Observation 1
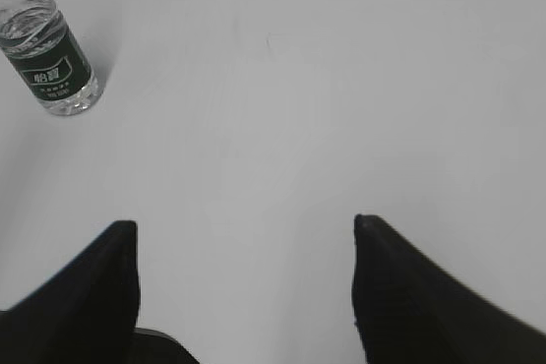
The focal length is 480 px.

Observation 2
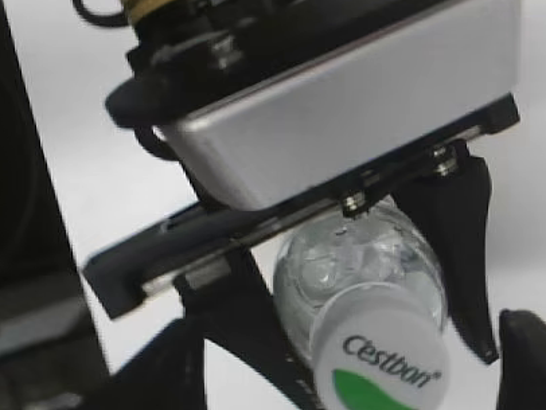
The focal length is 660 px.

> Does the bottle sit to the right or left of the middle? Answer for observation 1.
left
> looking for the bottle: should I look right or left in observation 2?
right
